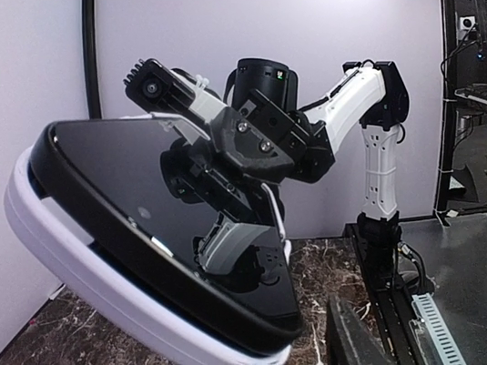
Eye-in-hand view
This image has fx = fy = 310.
Which way must you shift to be aligned with the black phone: left or right? left
